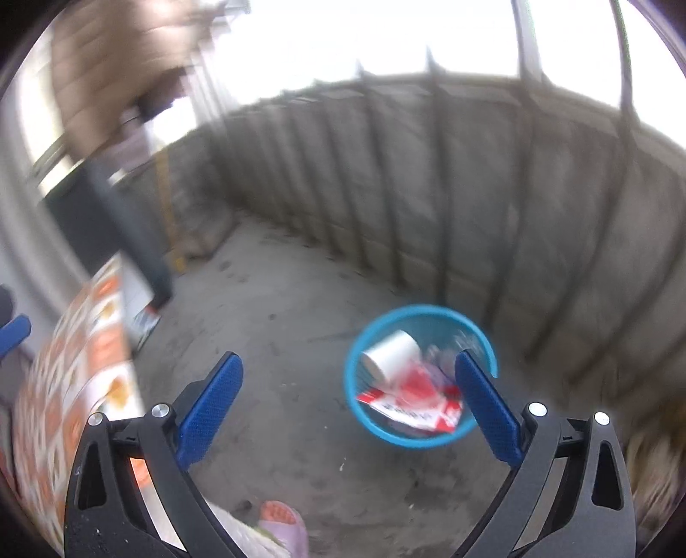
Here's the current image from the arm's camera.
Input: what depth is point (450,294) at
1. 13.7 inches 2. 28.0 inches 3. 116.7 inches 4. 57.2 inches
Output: 2. 28.0 inches
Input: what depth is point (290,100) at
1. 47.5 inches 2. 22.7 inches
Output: 2. 22.7 inches
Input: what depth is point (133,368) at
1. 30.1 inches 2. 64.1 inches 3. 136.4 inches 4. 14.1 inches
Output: 1. 30.1 inches
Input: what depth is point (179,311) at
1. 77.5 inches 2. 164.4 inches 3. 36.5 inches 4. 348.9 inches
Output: 3. 36.5 inches
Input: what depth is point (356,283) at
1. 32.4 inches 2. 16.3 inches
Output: 1. 32.4 inches
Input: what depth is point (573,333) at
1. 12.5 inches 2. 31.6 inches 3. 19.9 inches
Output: 3. 19.9 inches
